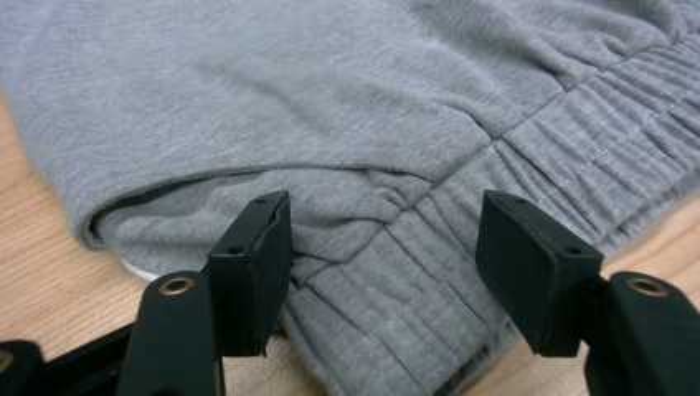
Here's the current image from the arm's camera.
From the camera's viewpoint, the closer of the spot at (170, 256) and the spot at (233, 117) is the spot at (170, 256).
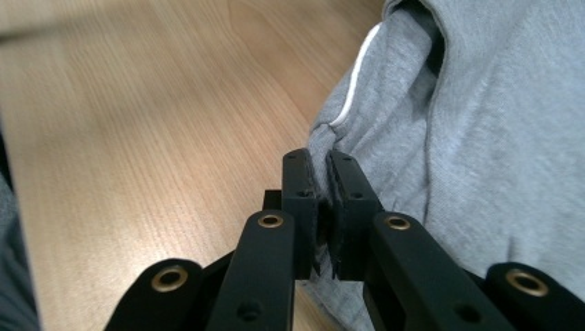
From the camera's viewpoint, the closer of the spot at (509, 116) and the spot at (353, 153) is the spot at (353, 153).
